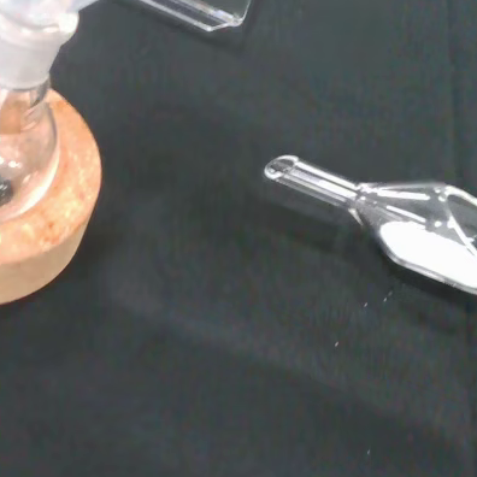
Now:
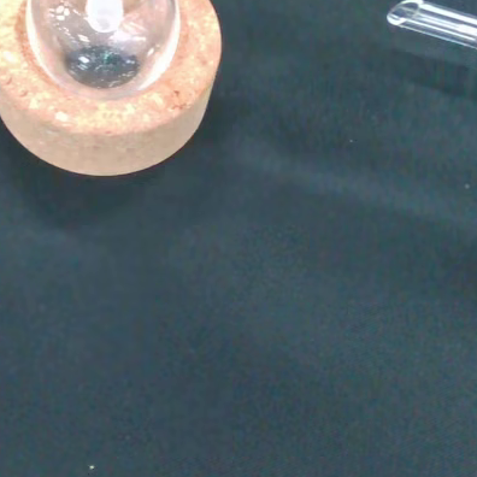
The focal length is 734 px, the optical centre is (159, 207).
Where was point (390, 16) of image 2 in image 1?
[267, 169]
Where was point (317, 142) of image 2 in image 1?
[192, 287]
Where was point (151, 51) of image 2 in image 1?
[26, 178]
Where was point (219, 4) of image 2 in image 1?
[102, 139]
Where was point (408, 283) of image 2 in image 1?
[278, 445]
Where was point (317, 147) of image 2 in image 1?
[192, 292]
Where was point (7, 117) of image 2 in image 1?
out of view
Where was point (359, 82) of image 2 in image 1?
[236, 230]
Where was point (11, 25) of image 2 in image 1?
out of view
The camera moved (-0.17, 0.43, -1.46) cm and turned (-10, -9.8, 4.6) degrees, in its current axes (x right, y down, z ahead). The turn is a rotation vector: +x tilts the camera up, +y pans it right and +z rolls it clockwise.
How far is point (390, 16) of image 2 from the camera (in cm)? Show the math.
Same point in image 1: (267, 169)
Lens distortion: small
With the camera's turn undone = (267, 169) rotated by (10, 9.8, -4.6) degrees = (396, 19)
Disparity in x = 396 − 390 = 6 px, too small to triangulate
Estimated depth ≈ 28.4 cm
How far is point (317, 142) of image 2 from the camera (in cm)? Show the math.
Same point in image 1: (192, 287)
Lens distortion: small
With the camera's turn undone = (192, 287) rotated by (10, 9.8, -4.6) degrees = (321, 151)
Disparity in y = 151 − 142 = 9 px, too small to triangulate
Estimated depth ≈ 26.9 cm
